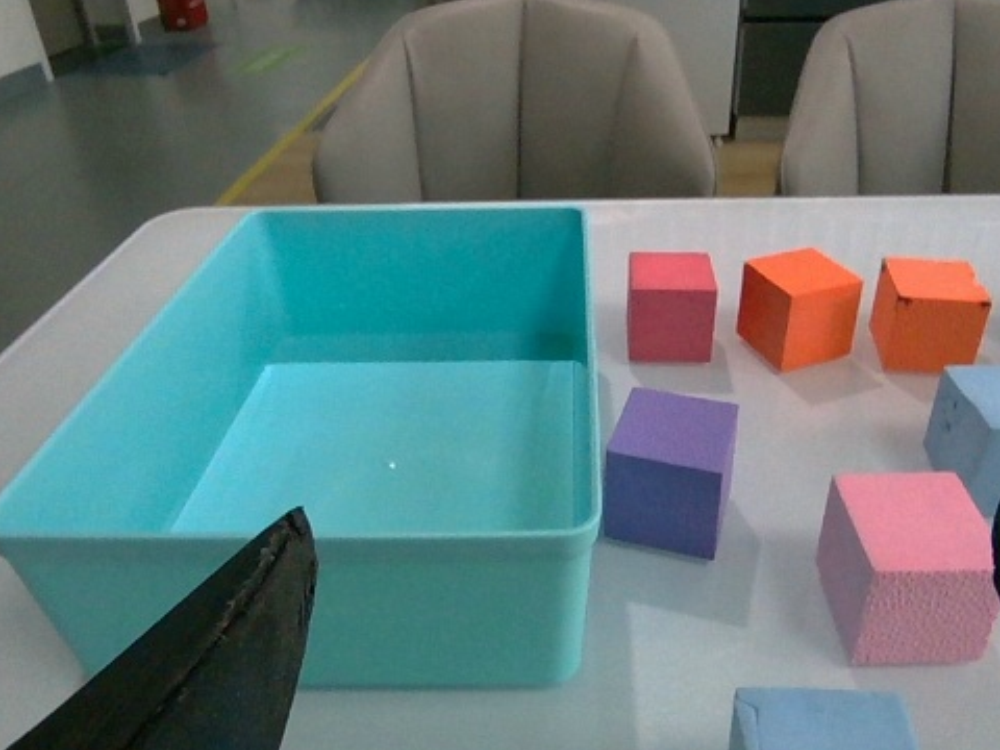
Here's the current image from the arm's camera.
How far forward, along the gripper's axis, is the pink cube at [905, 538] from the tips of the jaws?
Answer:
17.8 centimeters in the pointing direction.
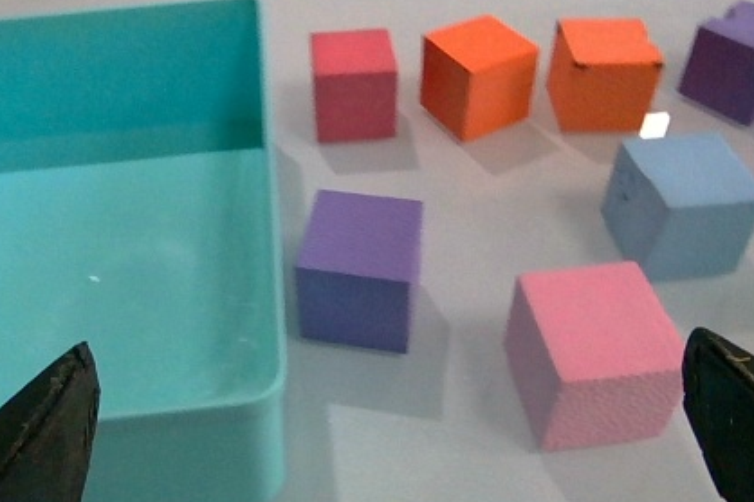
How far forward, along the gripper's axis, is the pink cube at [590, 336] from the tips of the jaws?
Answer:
15.6 centimeters in the pointing direction.
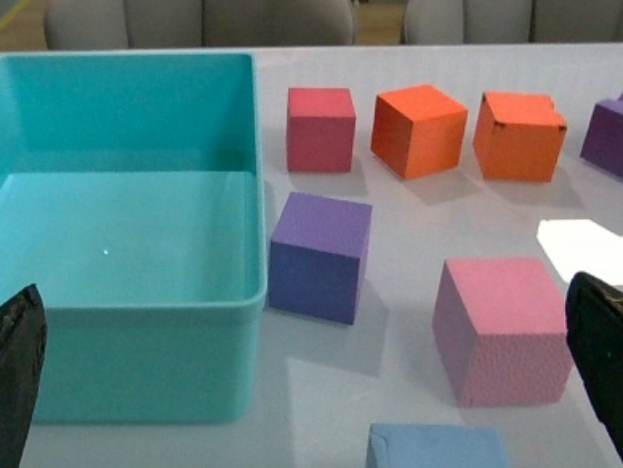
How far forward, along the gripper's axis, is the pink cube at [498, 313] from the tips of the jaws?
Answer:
17.4 centimeters in the pointing direction.
